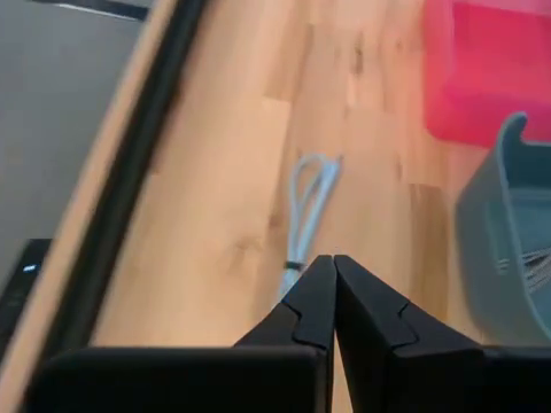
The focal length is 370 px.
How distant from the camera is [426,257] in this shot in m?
0.261

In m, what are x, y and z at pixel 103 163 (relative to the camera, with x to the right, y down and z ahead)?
(-0.119, -0.030, 0.268)

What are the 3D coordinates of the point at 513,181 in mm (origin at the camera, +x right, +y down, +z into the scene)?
(184, -19, 273)

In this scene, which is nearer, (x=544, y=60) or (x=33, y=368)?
(x=33, y=368)

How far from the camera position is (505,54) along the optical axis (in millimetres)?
333

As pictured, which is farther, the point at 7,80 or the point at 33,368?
the point at 7,80

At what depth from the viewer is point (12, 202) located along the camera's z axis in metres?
1.002

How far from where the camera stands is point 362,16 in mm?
350

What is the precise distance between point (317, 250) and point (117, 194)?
14.5 centimetres

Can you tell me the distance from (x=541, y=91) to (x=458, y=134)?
0.106 meters

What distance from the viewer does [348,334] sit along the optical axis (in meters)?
0.085

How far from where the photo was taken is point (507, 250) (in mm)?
200

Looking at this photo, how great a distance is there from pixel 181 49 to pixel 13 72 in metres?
1.140

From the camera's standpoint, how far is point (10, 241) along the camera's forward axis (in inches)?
37.81

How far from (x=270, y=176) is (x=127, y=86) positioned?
132mm

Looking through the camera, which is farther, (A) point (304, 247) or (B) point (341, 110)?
(B) point (341, 110)

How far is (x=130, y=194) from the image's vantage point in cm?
26.9

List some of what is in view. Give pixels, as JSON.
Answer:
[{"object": "teal bin wall", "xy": [505, 207]}]
